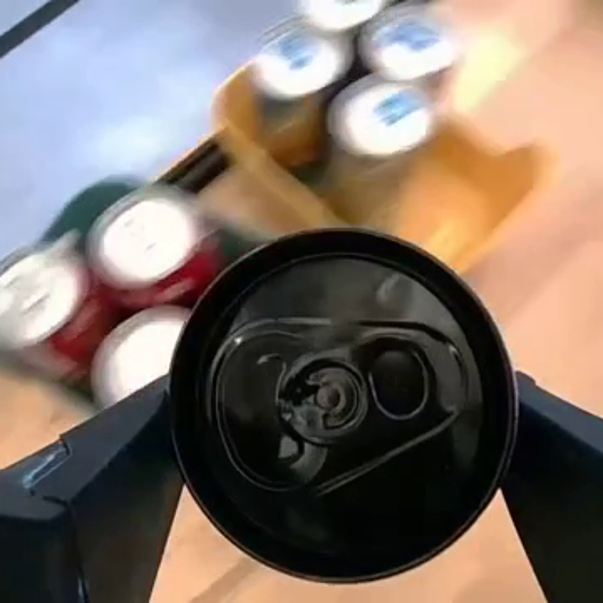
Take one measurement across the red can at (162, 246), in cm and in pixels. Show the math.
Actual span ≈ 6.1 cm
Edge pixels: (107, 286), (201, 219)
Span in the image = sqrt((201 - 107)^2 + (286 - 219)^2) = 115 px
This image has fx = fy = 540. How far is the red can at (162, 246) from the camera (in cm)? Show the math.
Depth = focal length * actual span / span in the image = 540 * 6.1 / 115 = 28.6 cm
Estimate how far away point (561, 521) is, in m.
0.076
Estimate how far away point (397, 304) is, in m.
0.090
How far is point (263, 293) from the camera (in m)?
0.094
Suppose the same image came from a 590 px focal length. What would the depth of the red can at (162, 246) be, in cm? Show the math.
Depth = focal length * actual span / span in the image = 590 * 6.1 / 115 = 31.3 cm
